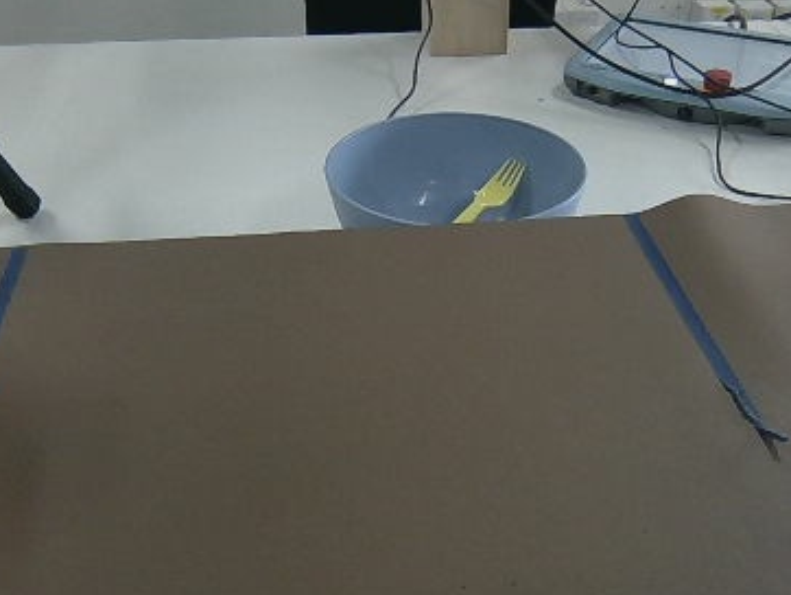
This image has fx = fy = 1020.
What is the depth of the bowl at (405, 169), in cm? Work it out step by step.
Physical size ≈ 19.4 cm
Edges: (326, 173), (584, 163)
Size in pixels = √((584 - 326)² + (173 - 163)²) = 258 px
Depth = focal length × physical size / size in pixels = 1020 × 19.4 / 258 = 76.7 cm
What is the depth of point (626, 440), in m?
0.506
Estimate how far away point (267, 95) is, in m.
1.100
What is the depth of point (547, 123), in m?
1.058
